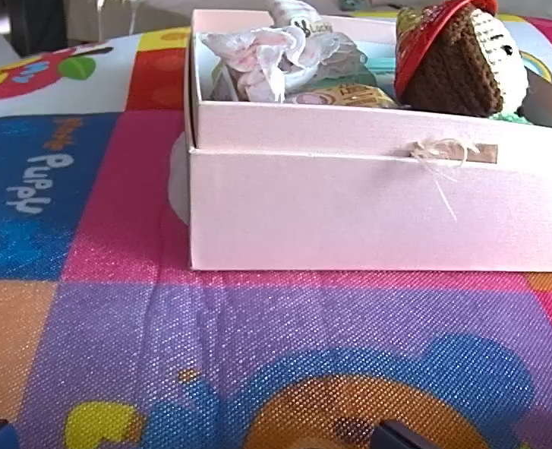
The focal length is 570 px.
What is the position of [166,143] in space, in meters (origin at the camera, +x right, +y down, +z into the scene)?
(-0.062, -0.047, 0.321)

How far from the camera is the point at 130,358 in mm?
175

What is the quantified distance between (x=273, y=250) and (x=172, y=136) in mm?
141

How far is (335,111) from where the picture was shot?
0.194 metres

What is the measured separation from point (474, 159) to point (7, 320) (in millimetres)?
183

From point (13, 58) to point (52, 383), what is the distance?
97.3cm

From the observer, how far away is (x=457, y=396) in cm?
17.5

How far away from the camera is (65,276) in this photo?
0.209m

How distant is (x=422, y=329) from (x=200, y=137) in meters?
0.105

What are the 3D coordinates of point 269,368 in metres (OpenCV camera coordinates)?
(-0.002, 0.046, 0.180)

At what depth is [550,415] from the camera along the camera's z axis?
169 mm

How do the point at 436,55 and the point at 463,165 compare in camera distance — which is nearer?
the point at 463,165

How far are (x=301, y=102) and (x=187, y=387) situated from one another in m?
0.146

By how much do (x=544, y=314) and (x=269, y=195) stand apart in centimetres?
12.4

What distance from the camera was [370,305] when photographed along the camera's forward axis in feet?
0.694

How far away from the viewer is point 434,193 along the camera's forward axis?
213mm

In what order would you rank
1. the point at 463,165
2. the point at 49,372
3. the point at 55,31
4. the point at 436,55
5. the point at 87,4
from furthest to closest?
1. the point at 55,31
2. the point at 87,4
3. the point at 436,55
4. the point at 463,165
5. the point at 49,372

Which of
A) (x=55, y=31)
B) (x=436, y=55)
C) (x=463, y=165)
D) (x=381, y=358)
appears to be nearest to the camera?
(x=381, y=358)

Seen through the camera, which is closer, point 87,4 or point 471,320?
point 471,320

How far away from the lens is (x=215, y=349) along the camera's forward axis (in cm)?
18.4

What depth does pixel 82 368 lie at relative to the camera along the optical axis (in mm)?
169

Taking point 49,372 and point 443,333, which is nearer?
point 49,372

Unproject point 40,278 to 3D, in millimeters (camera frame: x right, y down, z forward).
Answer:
(-91, 20, 206)
